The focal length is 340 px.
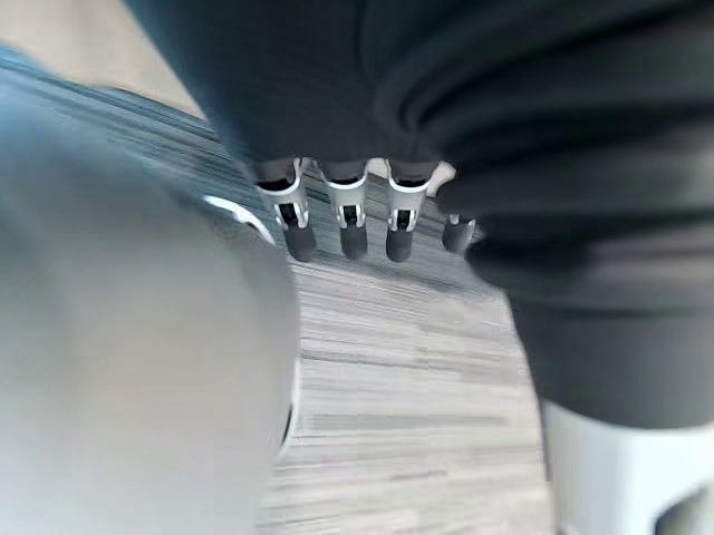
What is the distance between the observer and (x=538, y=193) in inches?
2.28

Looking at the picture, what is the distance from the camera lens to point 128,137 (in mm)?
522

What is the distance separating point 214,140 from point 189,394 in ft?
1.788

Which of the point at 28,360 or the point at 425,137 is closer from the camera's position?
the point at 425,137

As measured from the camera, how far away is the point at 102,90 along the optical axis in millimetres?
502

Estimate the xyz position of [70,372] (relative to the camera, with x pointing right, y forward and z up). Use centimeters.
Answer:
(-10.0, 11.4, -3.2)

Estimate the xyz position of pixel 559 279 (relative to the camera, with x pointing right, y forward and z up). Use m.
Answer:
(0.035, 0.061, 0.000)

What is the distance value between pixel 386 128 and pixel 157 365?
0.128 meters

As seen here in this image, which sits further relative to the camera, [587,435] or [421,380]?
[421,380]

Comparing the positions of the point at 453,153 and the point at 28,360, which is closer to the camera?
the point at 453,153

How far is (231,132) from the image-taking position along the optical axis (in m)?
0.090

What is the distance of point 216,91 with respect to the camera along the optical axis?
0.076m

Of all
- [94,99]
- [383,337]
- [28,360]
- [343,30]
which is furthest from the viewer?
[383,337]

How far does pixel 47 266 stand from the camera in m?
0.116

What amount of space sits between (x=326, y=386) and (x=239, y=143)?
618 millimetres

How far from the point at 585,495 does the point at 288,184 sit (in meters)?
0.127

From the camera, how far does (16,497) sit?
0.099 m

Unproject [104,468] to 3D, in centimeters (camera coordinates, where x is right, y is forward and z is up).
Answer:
(-9.4, 12.1, -6.8)

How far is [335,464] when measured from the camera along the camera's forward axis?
0.663m

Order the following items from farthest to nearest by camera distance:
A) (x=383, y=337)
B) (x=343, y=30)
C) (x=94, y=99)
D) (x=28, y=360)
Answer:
(x=383, y=337)
(x=94, y=99)
(x=28, y=360)
(x=343, y=30)

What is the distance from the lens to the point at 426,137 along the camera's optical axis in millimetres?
73

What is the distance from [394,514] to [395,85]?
0.851 meters
